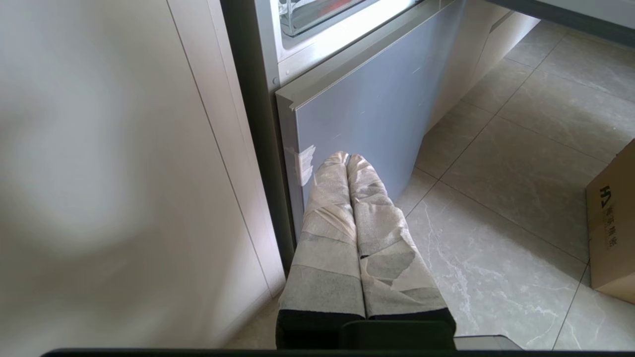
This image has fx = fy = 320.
Q1. Please tell me the depth of the white cabinet at column 123, row 174 as seen from the camera. (Unit: metres) Just the number.
A1. 0.442

Q2. Which has more distance from the camera: point column 477, row 146 or point column 190, row 167?
A2. point column 477, row 146

Q3. Which would the camera see as farther away: point column 544, row 93 or point column 552, row 333?
A3. point column 544, row 93

Q4. how far apart point column 190, row 167 and point column 611, row 288
(Unit: metres) Just the number.
A4. 1.381

Q5. How far from the camera would you say point column 526, row 287 is in metres? Just the number.
A5. 1.157

Q6. Compute the depth of point column 611, row 288 in camera coordinates. (Unit: metres) Just the number.
A6. 1.088

Q7. At what distance from the camera does point column 386, row 167 appear in metres? Just the number.
A7. 1.030

